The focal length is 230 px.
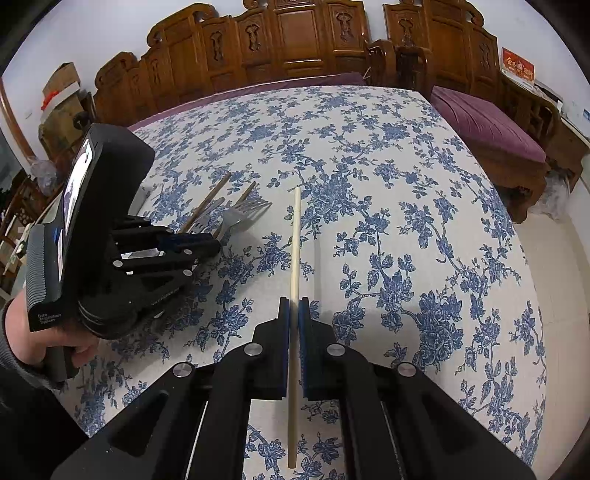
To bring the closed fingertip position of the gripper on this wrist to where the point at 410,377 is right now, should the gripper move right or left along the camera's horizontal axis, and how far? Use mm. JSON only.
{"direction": "right", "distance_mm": 39}

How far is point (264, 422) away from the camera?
0.13m

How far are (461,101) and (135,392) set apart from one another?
122.9cm

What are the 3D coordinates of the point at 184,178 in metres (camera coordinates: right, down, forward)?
(-0.173, -0.111, 0.318)

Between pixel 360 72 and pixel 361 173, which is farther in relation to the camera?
pixel 360 72

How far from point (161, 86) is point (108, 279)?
1607mm

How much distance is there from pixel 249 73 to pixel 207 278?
1239mm

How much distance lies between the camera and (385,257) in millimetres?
192

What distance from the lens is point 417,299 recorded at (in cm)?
16.6

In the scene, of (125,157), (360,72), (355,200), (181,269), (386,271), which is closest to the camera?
(125,157)

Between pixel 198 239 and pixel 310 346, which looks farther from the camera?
pixel 198 239

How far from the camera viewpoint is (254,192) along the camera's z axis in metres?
0.27

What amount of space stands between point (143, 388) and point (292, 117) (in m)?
0.47

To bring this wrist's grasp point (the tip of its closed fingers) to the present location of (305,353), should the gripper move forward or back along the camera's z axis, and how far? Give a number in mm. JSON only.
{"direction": "back", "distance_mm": 47}

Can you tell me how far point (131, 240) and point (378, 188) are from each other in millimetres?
256

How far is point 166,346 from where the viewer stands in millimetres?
174

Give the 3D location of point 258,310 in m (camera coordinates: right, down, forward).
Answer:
(-0.030, 0.051, 0.183)

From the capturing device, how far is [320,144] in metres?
0.31

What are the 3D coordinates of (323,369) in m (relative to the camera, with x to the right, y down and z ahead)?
(0.011, 0.043, 0.073)

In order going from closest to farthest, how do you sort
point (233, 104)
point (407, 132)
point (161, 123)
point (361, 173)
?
point (361, 173) < point (407, 132) < point (233, 104) < point (161, 123)

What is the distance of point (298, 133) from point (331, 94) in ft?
0.72

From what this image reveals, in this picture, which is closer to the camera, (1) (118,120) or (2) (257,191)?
(2) (257,191)

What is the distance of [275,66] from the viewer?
90.8 cm

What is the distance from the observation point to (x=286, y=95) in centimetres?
47.3

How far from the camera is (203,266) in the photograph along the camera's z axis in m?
0.22

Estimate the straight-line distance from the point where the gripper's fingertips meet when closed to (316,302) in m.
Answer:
0.05

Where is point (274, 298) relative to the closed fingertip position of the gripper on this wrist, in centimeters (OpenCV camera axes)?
(-1.7, 0.5, 5.8)
